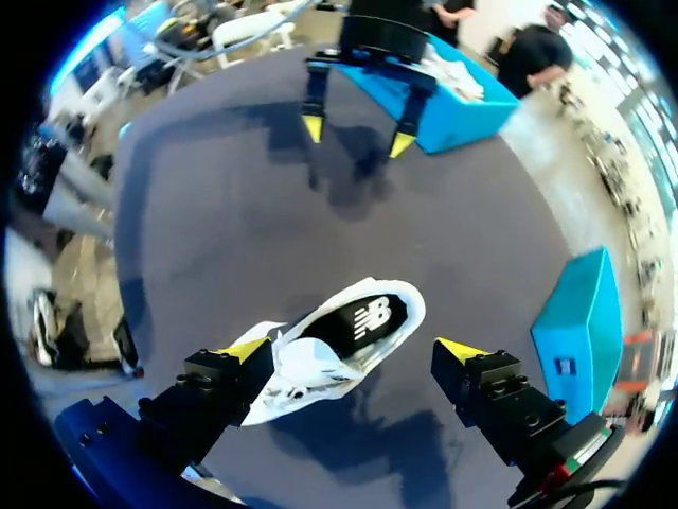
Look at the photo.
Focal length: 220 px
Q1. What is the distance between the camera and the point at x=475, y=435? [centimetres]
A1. Maybe 26.5 cm.

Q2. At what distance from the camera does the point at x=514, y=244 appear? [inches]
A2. Around 14.6 in.

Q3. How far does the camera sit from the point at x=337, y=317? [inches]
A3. About 9.9 in from the camera.

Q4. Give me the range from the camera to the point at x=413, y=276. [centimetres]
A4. 31.9 cm.

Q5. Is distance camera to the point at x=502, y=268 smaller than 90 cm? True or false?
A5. True.

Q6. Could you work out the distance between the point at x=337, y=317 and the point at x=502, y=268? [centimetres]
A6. Around 31.8 cm.

